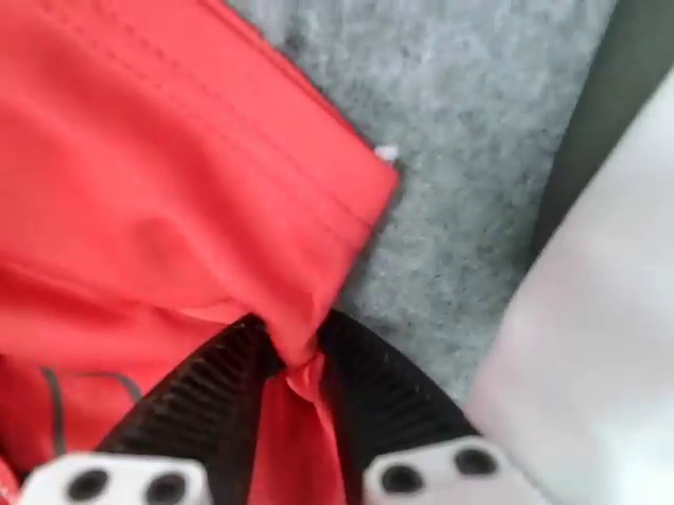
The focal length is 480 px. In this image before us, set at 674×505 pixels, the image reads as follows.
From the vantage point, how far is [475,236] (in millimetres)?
104

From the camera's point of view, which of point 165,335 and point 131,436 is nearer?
point 131,436

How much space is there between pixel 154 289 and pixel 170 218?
22 mm

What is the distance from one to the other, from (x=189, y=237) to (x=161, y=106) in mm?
27

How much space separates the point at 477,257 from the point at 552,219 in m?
0.02

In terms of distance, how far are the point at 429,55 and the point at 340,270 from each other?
47 mm

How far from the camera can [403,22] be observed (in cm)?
8.3

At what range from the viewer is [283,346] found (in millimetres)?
114

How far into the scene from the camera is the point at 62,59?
86 mm

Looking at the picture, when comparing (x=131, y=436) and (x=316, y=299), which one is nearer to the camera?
(x=131, y=436)

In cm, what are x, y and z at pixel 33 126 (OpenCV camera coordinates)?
(-5.7, -2.3, 9.1)

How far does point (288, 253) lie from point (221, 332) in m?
0.03

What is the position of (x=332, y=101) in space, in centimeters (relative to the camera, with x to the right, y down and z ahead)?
(0.0, -2.7, 9.0)

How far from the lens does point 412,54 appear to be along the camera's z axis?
0.280ft

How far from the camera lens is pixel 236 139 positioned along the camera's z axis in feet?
0.30

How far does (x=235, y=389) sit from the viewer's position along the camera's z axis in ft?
0.31

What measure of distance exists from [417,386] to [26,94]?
0.302 feet

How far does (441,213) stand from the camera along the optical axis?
0.10 m

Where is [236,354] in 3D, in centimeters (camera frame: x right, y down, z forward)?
(-2.1, 2.3, 10.4)

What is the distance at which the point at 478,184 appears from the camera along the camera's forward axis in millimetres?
98
